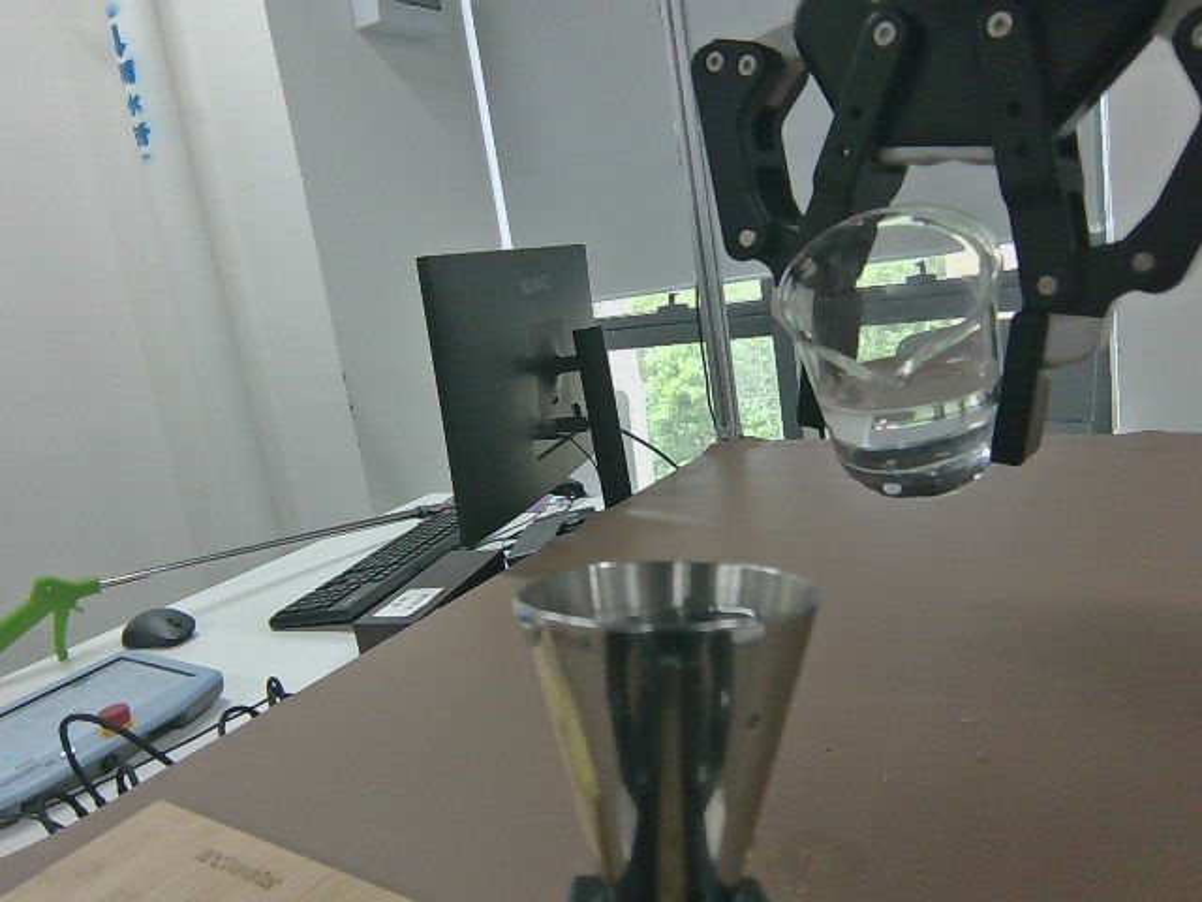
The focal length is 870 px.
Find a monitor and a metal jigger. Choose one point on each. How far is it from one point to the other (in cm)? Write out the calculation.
Monitor: pixel (523, 380), depth: about 110.6 cm
Metal jigger: pixel (669, 662), depth: about 11.3 cm
Difference across the image: about 16.4 cm
Depth difference = 110.6 - 11.3 = 99.3 cm
Total distance = sqrt(difference across the image^2 + depth difference^2) = sqrt(16.4^2 + 99.3^2) = 100.6 cm
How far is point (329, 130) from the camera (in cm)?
239.5
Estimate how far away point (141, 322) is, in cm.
265.2
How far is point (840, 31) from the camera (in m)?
0.226
